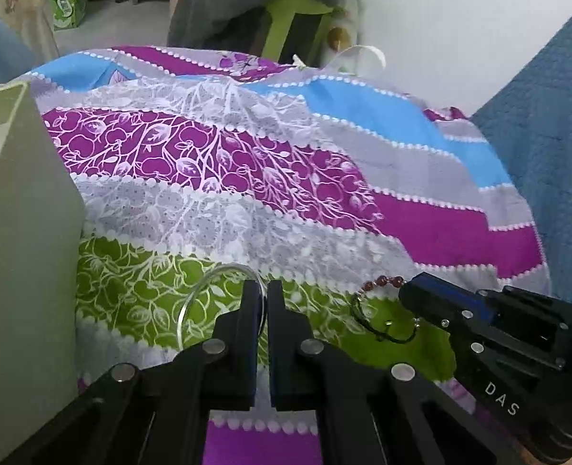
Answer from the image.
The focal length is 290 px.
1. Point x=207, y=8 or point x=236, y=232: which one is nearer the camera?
The nearer one is point x=236, y=232.
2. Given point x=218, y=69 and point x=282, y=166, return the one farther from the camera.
The more distant is point x=218, y=69.
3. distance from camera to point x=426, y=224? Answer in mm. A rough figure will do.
268 mm or so.
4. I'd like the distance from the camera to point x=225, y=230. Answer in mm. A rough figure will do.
Looks like 193 mm.
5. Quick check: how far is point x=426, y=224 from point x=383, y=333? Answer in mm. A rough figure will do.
Straight line: 121 mm.
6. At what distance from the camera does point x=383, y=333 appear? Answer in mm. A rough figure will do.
I'd estimate 210 mm.
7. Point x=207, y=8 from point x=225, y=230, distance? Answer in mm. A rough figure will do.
It comes to 566 mm.
